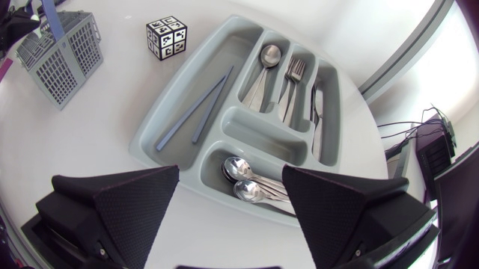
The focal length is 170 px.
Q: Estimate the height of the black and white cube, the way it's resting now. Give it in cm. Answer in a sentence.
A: The black and white cube rises 6.1 cm from the table.
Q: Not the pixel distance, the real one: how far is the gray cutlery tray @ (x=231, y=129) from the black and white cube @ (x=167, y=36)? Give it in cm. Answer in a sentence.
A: The black and white cube @ (x=167, y=36) lies at a distance from the gray cutlery tray @ (x=231, y=129) of about 19.9 cm.
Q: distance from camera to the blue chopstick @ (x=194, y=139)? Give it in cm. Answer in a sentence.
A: The image puts the blue chopstick @ (x=194, y=139) at a depth of 23.2 cm.
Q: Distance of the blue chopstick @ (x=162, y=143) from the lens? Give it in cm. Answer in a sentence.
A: Relative to the camera, the blue chopstick @ (x=162, y=143) sits at a depth of 21.6 cm.
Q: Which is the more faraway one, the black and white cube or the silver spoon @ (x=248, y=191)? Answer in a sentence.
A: Measured from the camera, the farther of the black and white cube and the silver spoon @ (x=248, y=191) is the black and white cube.
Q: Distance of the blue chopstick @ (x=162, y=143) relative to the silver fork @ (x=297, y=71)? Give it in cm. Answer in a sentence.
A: The vector from the silver fork @ (x=297, y=71) to the blue chopstick @ (x=162, y=143) has a length of 31.7 cm.
